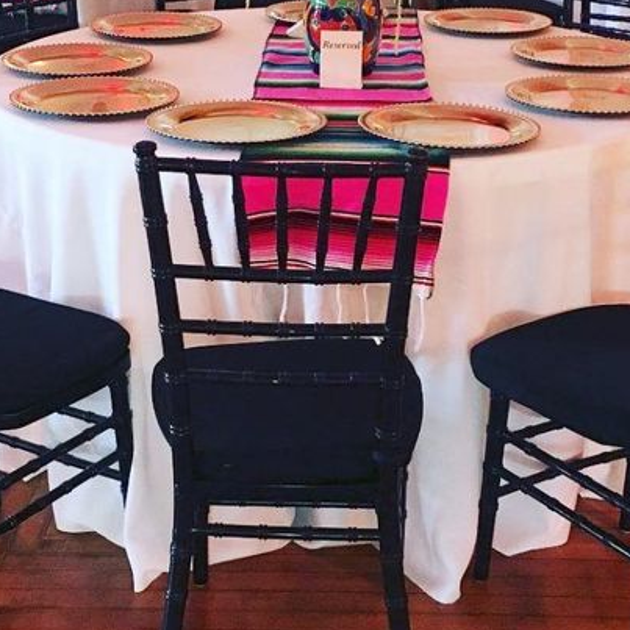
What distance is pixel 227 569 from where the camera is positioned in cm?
235

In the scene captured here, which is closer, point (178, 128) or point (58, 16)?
point (178, 128)

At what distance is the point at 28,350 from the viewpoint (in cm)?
201

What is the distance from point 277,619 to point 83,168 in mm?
888

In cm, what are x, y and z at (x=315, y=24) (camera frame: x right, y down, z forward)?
(0, -59, 241)

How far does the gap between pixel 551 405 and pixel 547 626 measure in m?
0.50

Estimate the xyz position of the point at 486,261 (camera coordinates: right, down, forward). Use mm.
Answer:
(295, -92, 2046)

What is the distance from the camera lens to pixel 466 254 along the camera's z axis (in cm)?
201

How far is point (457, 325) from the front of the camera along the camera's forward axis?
2094 millimetres

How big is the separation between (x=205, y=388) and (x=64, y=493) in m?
0.43

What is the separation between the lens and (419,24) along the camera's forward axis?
9.74 ft

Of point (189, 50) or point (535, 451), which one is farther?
point (189, 50)

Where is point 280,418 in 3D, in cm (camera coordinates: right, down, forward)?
(-5, 16, 182)

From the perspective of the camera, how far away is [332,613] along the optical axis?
2225 mm

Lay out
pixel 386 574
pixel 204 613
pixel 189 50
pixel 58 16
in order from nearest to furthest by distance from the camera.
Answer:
pixel 386 574
pixel 204 613
pixel 189 50
pixel 58 16

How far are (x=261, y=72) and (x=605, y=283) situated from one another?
0.82m

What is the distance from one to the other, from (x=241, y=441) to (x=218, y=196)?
0.44 meters

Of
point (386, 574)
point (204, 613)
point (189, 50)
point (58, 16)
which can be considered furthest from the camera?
point (58, 16)

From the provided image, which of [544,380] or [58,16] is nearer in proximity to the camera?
[544,380]

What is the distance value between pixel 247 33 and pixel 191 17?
0.58 feet

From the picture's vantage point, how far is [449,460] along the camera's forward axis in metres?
2.21

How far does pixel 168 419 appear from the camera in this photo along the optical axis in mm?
1861

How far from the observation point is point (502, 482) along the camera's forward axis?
2286 millimetres
